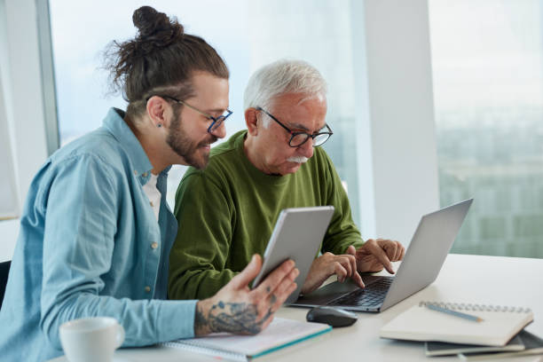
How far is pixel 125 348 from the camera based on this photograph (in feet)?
3.68

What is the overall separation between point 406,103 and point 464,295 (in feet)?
7.24

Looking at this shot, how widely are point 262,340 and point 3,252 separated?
2711 mm

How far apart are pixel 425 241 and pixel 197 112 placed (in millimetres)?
671

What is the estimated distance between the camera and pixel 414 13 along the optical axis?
345 centimetres

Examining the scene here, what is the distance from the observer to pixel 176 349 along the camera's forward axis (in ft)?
3.62

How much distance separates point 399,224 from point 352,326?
2365mm

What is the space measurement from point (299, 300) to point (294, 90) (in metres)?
0.71

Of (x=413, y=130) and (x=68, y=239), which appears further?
(x=413, y=130)

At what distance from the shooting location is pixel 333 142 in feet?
12.8

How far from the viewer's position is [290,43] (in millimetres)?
3850

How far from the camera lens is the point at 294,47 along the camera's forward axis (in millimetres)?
3861

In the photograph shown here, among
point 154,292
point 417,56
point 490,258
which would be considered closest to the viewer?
point 154,292

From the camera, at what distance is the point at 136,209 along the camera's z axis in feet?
4.46

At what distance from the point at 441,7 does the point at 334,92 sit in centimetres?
93

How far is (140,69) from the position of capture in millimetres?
1521

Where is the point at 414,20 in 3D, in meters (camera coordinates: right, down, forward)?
(0.88, -0.98, 3.46)

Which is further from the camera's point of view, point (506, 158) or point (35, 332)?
point (506, 158)

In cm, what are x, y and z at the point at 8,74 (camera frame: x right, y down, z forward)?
(-163, -66, 350)

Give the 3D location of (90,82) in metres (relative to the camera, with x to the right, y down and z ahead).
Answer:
(-1.21, -0.65, 3.74)

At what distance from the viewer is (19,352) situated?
1320 millimetres

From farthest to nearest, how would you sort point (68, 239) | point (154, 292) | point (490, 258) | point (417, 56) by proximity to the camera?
point (417, 56) > point (490, 258) > point (154, 292) > point (68, 239)
